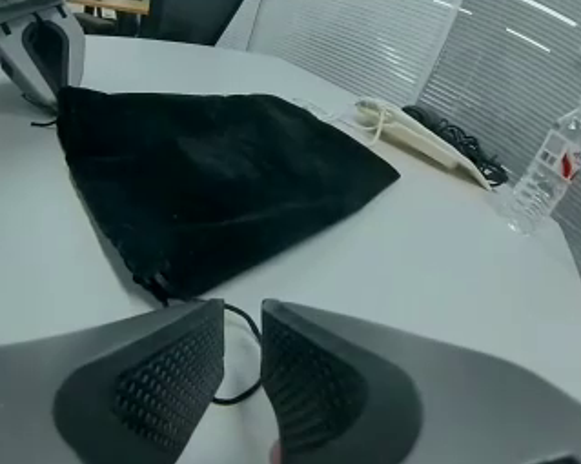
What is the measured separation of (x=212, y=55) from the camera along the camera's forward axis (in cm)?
57.1

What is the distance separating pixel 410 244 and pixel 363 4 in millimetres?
1303

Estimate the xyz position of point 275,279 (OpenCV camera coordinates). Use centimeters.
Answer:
(-0.9, 2.9, 17.1)

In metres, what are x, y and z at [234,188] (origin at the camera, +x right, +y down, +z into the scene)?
(-0.043, -0.033, 0.206)

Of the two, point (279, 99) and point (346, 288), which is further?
point (279, 99)

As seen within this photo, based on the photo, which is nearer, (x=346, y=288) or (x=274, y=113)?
(x=346, y=288)

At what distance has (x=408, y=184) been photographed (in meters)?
0.361

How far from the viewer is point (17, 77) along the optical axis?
0.147 meters

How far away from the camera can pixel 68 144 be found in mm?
168

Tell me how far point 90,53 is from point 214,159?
0.388 meters

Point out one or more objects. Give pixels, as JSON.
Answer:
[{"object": "water bottle", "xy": [549, 168]}]

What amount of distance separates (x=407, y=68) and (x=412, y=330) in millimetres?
1218

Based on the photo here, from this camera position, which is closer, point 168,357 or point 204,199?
point 168,357

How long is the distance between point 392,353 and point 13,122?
31.7cm

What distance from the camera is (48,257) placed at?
116 millimetres

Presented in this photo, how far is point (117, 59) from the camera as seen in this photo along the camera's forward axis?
35.5 centimetres

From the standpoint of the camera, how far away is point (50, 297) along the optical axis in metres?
0.105

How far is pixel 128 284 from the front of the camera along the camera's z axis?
0.129 m
